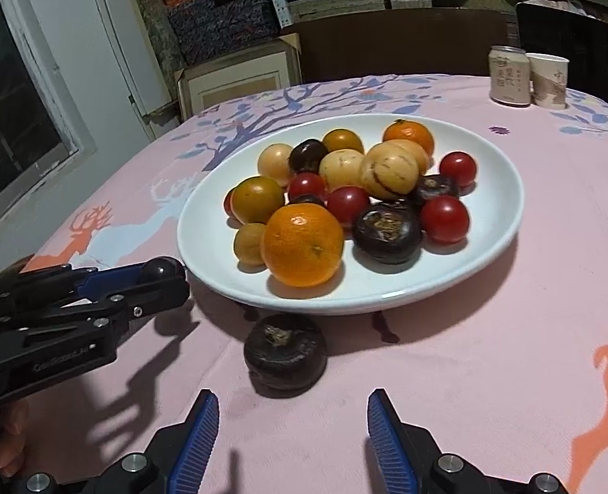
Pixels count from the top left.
Give me the depth of the spot at pixel x=261, y=392.
Answer: 16.2 centimetres
The spot at pixel x=568, y=381 and the spot at pixel x=100, y=288: how much farther off is the second one?
Answer: 6.7 centimetres
Please estimate how far the spot at pixel x=568, y=381 lies from the spot at pixel x=133, y=359.
Answer: 25.8 centimetres
Along the viewing direction, how far away is the spot at pixel x=231, y=284?
Answer: 19.7 centimetres
Does the camera see the spot at pixel x=133, y=359 at a greater distance than the spot at pixel x=491, y=243?
Answer: yes
